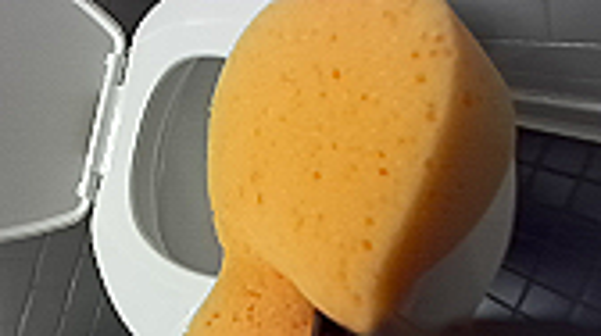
Now determine: the spot at <84, 241> or the bowl at pixel <173, 169>, which is farther from the camera?

spot at <84, 241>

Could you tell me how far apart the bowl at pixel <173, 169> and the spot at <109, 87> really are in mm? Number only.

141

I'm checking: the spot at <567, 94> further than 100 millimeters from the camera? (yes/no)

yes

Where along the depth axis is the spot at <126, 105>, counting from the camera in mm? Number only.

414

